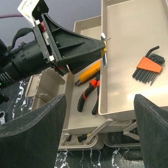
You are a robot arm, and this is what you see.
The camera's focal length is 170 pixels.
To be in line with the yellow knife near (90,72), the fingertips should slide 20 mm to the left.
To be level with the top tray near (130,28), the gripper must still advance 300 mm.
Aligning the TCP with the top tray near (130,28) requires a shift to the right.
